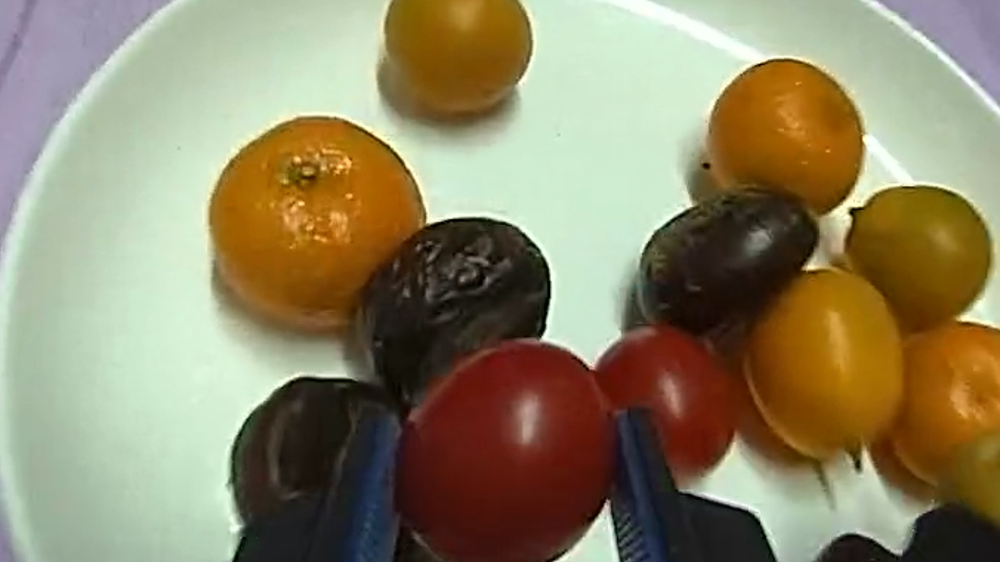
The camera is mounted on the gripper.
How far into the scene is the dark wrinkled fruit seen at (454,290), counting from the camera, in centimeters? The depth is 16.4 cm.
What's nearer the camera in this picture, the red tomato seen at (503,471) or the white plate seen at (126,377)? The red tomato, by the look of it.
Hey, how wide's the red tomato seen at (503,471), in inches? 1.2 in
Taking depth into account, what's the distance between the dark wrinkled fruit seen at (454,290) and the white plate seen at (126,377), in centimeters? I'd say 7.2 cm.
